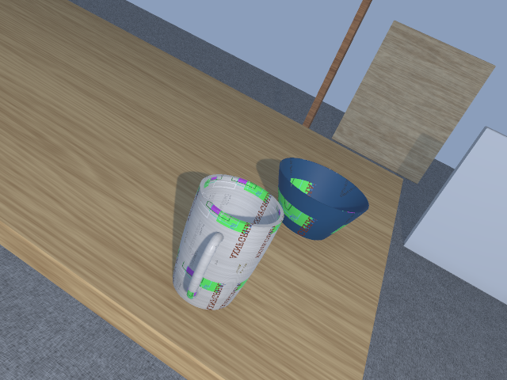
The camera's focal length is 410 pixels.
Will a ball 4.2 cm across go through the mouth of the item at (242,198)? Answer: yes
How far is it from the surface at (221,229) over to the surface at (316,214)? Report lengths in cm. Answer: 26.4 cm
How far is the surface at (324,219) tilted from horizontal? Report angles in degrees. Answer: 68°
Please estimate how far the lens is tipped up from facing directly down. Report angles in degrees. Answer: 65°
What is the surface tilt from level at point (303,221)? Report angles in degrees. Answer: 67°
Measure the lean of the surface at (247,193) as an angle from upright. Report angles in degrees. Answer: 0°
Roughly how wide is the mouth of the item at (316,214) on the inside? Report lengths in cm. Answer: 15.9 cm
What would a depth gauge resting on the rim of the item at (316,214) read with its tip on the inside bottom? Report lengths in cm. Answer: 8.0 cm
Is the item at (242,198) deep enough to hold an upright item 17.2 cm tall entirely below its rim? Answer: no
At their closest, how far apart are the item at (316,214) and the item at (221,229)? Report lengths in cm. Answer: 15.2 cm
